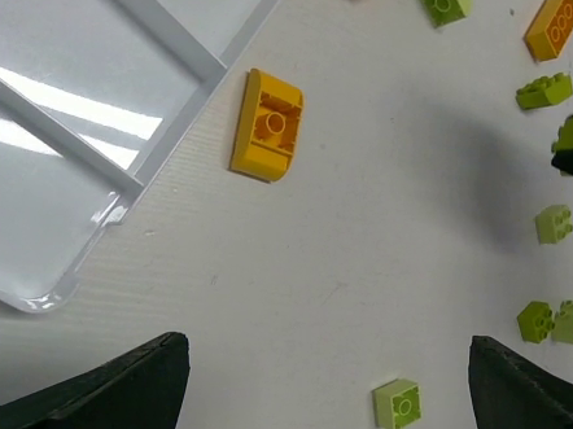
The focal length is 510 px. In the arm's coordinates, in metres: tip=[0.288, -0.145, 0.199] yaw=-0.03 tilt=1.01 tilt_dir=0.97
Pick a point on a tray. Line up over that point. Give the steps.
Tray: at (78, 75)
Going straight down, the gripper lands at: (128, 296)
Offset right in the picture ≈ -0.024 m
Offset up in the picture ≈ 0.116 m
Picture right, in the arm's axes = (cos(yaw), sin(yaw)) = (cos(-0.03), sin(-0.03)) = (1.000, -0.030)
Picture up, in the arm's axes = (-sin(yaw), cos(yaw)) = (0.030, 1.000)
Move = offset right × picture right + offset up × picture up = -0.024 × (1.000, -0.030) + 0.116 × (0.030, 1.000) = (-0.021, 0.117) m
New position = tip + move = (0.288, -0.145) + (-0.021, 0.117) = (0.267, -0.028) m
Distance to move = √((-0.021)² + 0.117²) = 0.119 m
Lined up before the move (within 0.02 m)? 0.119 ≥ 0.02, so no
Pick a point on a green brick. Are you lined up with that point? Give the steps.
Green brick: at (398, 410)
Going straight down, the gripper lands at: (128, 296)
Offset right in the picture ≈ 0.198 m
Offset up in the picture ≈ -0.102 m
Picture right, in the arm's axes = (cos(yaw), sin(yaw)) = (cos(-0.03), sin(-0.03)) = (1.000, -0.030)
Picture up, in the arm's axes = (-sin(yaw), cos(yaw)) = (0.030, 1.000)
Move = offset right × picture right + offset up × picture up = 0.198 × (1.000, -0.030) + (-0.102) × (0.030, 1.000) = (0.195, -0.108) m
New position = tip + move = (0.288, -0.145) + (0.195, -0.108) = (0.483, -0.253) m
Distance to move = √(0.195² + (-0.108)²) = 0.223 m
Lined up (within 0.02 m)? 0.223 ≥ 0.02, so no
